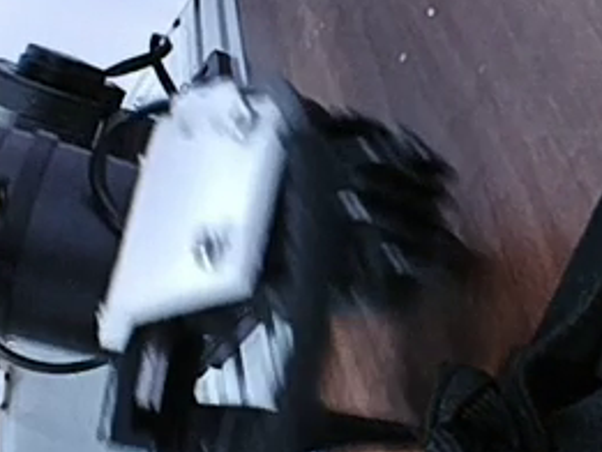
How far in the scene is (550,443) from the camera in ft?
0.45

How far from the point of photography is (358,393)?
0.945 feet

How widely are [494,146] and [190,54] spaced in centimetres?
33.5

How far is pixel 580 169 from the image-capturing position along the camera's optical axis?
22.4cm

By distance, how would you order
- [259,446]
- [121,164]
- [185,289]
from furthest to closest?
[121,164]
[259,446]
[185,289]

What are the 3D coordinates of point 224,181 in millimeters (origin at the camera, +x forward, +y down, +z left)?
(153, -9, 15)

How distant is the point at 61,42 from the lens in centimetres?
61.7

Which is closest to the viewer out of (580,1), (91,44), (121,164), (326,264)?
(326,264)

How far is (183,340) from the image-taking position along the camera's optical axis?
0.634 feet

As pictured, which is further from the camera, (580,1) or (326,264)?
(580,1)

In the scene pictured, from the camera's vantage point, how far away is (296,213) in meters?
0.13

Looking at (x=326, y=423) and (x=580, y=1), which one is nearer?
(x=326, y=423)

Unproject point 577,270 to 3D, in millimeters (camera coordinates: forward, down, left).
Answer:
(161, 10, -59)

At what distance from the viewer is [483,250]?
25.1 centimetres

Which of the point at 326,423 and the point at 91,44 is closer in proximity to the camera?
the point at 326,423

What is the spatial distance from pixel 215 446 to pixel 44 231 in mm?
70

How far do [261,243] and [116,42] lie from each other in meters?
0.53

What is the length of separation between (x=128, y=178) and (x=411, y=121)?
0.13 meters

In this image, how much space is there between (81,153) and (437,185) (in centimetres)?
11.0

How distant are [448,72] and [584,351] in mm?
169

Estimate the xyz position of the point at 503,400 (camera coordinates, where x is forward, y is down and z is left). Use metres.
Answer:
(0.147, 0.034, -0.039)

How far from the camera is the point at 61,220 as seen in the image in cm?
19.7

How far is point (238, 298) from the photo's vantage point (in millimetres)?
141
